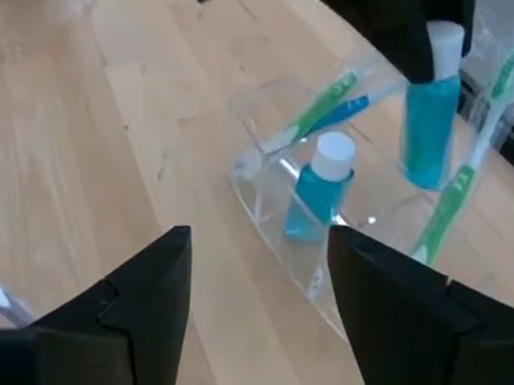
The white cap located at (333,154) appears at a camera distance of twenty-five centimetres.
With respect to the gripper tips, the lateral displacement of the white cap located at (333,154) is six centimetres right.
